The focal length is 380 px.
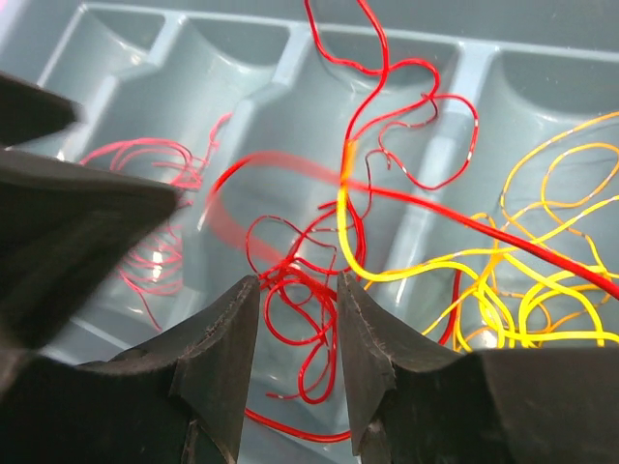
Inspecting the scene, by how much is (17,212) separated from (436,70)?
248mm

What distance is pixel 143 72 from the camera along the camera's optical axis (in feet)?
0.976

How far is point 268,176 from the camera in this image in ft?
0.846

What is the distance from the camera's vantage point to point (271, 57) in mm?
308

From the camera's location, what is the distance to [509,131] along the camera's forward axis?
0.822ft

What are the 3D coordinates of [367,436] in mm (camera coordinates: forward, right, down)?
(77, 11, 41)

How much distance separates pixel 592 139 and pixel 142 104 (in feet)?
1.042

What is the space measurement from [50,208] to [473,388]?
4.66 inches

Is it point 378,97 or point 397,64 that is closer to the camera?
point 397,64

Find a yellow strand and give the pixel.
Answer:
(388, 276)

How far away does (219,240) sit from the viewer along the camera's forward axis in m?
0.234

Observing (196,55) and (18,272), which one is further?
(196,55)

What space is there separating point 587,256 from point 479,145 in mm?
90

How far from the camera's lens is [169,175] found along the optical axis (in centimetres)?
31.5

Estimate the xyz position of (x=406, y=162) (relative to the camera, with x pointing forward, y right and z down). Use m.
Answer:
(0.266, 0.066, -0.050)

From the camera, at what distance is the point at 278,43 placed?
29.2 centimetres

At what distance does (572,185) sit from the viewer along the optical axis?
23.5 centimetres

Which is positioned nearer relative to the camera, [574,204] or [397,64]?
[574,204]
